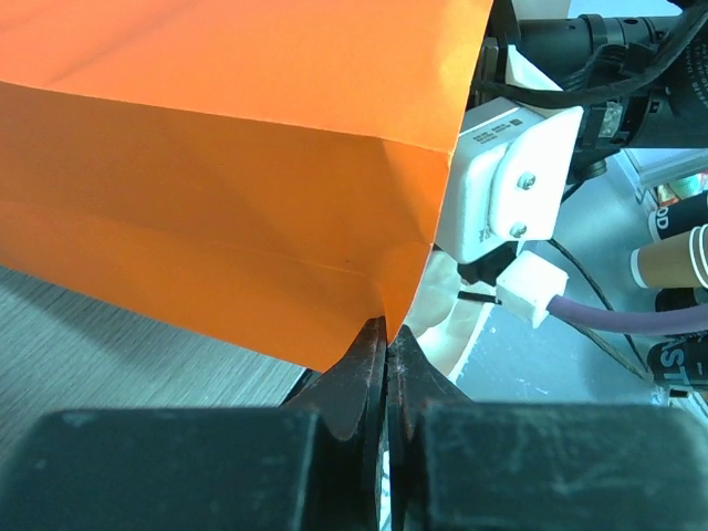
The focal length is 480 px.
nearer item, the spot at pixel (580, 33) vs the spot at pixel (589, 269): the spot at pixel (580, 33)
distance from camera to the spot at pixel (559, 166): 5.8 inches
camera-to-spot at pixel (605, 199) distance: 27.3 inches
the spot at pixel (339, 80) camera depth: 4.1 inches
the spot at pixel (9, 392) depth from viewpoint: 11.0 inches
